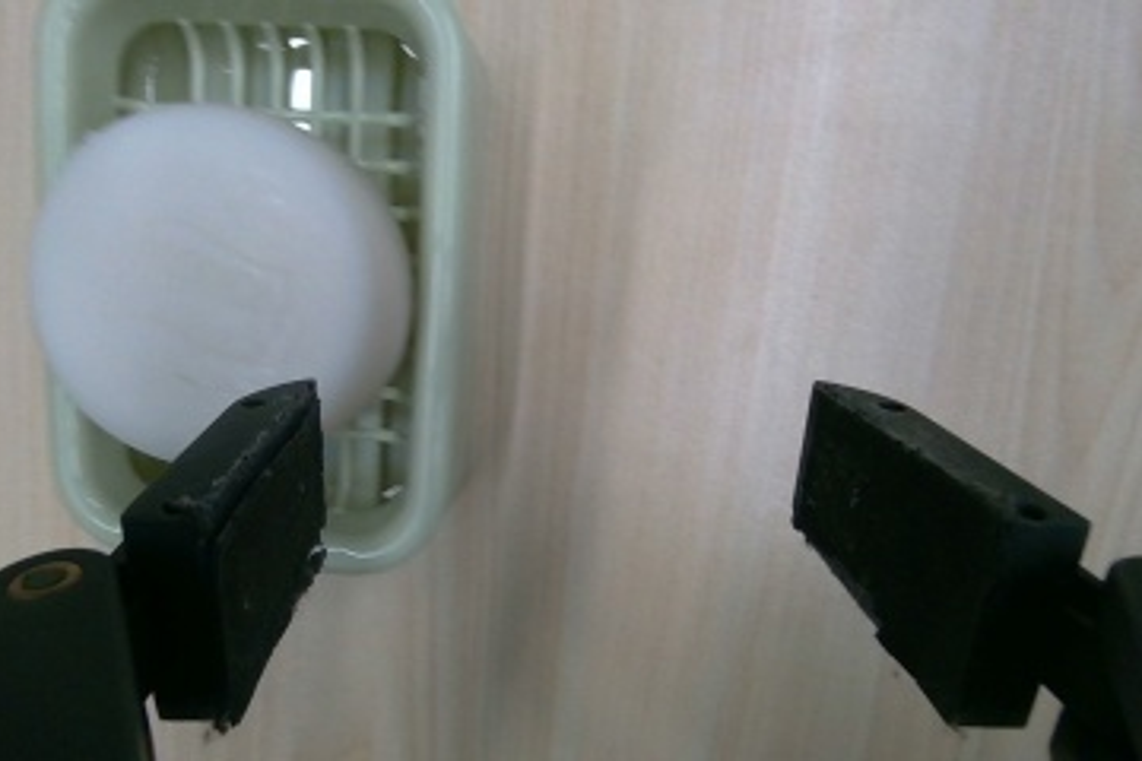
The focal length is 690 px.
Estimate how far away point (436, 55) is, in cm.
12.6
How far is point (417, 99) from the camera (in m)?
0.154
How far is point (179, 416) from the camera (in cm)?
12.0
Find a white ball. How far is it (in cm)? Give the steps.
Location: (223, 286)
Endpoints: (32, 306), (401, 241)
Span in the image = √((401 - 32)² + (306 - 241)²) = 375 px
Real span ≈ 6.5 cm
Depth = focal length · real span / span in the image = 690 · 6.5 / 375 = 12.0 cm
